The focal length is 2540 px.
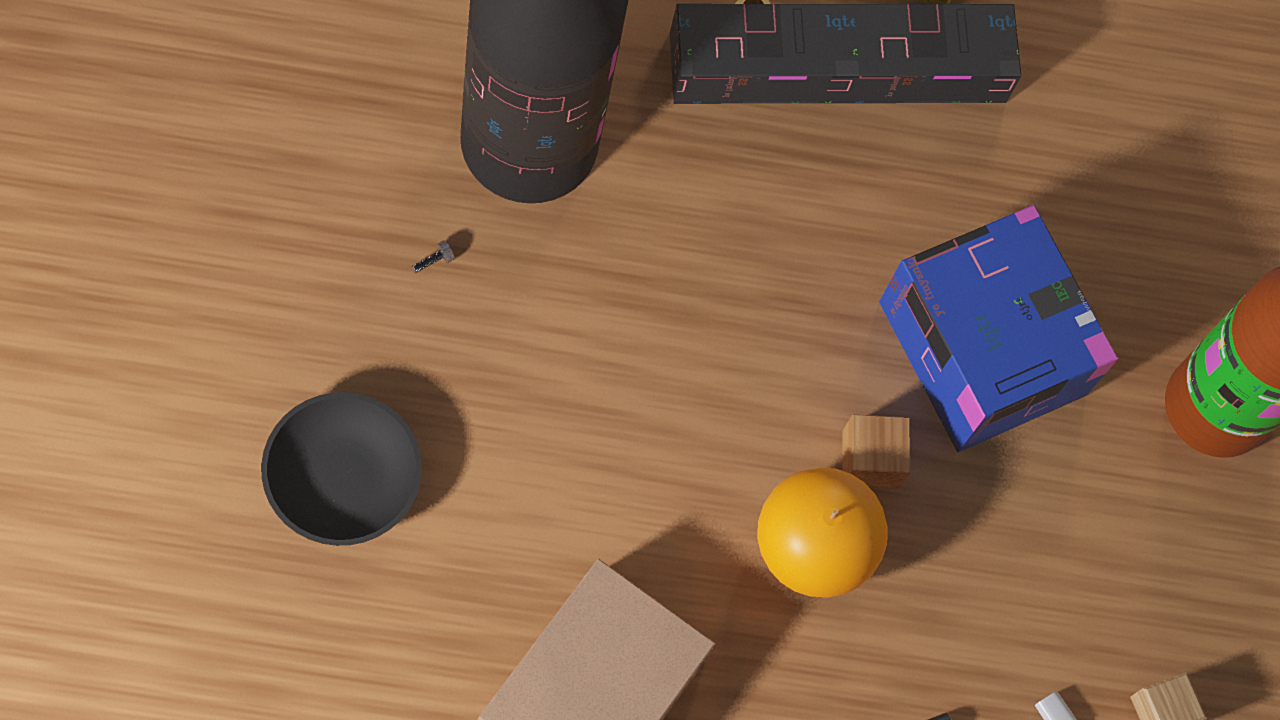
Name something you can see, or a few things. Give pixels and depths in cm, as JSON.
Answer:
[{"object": "block", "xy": [877, 450], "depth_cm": 132.0}]

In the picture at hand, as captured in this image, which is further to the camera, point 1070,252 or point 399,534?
point 1070,252

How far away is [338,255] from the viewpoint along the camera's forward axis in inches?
53.48

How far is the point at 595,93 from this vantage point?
4.164ft

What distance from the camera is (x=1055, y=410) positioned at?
53.91 inches

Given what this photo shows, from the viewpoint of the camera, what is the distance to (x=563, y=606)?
4.157 feet

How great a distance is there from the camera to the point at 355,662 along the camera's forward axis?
4.230 feet

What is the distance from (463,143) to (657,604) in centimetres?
27.9

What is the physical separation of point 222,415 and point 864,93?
1.288ft

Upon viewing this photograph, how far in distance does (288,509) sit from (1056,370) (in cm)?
40.1

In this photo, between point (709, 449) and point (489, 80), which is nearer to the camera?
point (489, 80)

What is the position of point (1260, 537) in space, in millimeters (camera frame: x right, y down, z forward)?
(332, 95, 1357)

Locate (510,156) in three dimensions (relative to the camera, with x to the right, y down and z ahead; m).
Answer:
(-0.067, -0.106, 1.322)

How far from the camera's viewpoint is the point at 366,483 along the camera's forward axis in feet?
4.316

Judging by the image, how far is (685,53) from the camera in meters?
1.375

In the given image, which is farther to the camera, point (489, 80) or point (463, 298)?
point (463, 298)

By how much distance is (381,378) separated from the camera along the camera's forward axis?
1.339 m

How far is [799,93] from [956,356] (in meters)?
0.189
